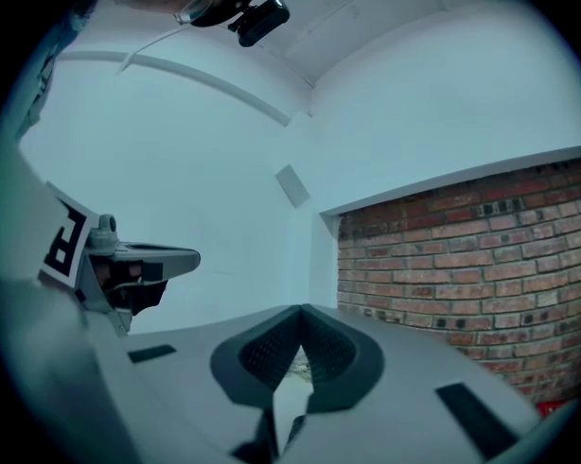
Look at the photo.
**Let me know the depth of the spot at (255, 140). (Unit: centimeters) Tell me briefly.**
Roughly 76.3 cm from the viewpoint.

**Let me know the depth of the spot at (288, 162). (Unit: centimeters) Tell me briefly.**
Depth: 72.0 cm.

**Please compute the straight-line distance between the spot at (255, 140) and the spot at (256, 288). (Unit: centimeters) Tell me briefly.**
Straight line: 83.0 cm.

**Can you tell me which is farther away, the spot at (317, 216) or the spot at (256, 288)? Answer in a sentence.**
It would be the spot at (317, 216).

